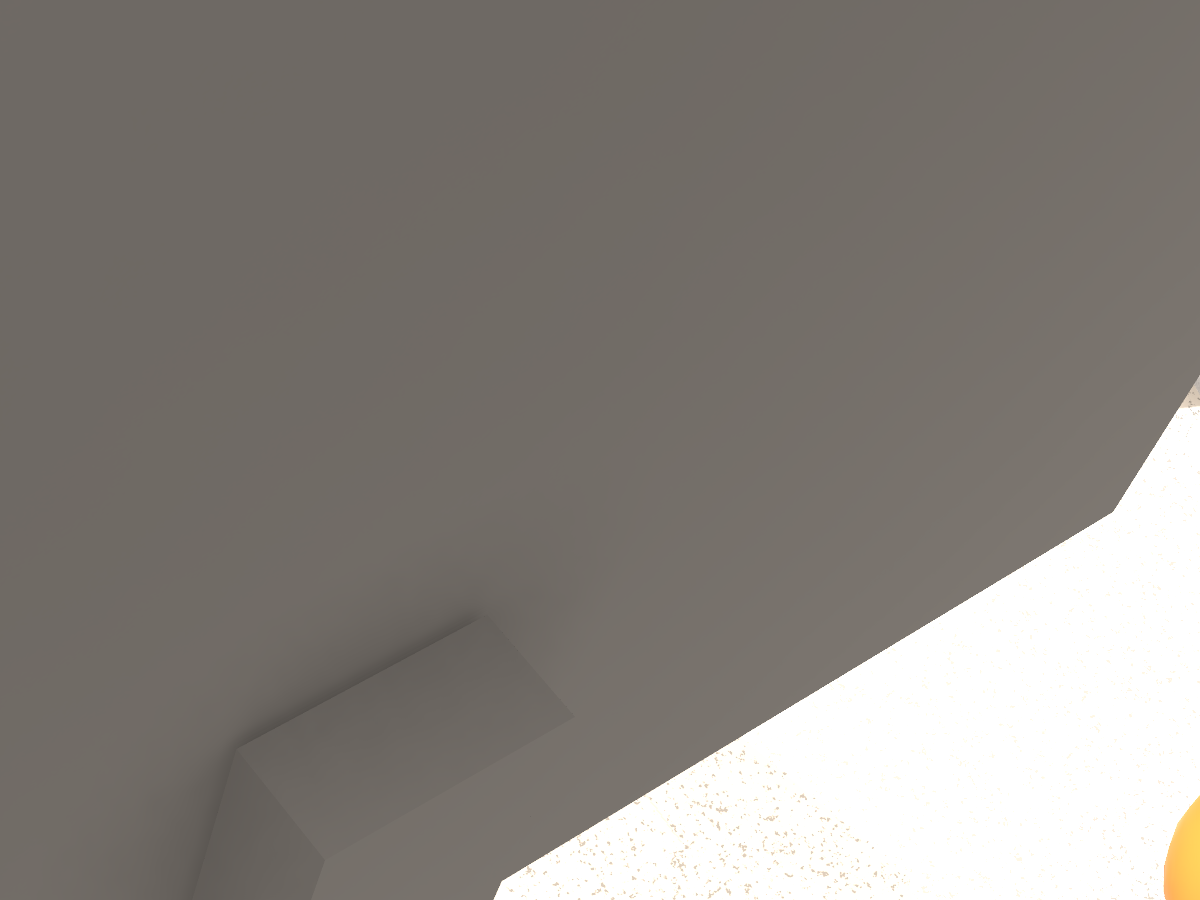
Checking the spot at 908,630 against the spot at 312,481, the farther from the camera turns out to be the spot at 908,630.
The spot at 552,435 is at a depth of 489 mm.
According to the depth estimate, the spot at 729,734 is 686 mm from the camera.
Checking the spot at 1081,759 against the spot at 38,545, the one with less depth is the spot at 38,545.
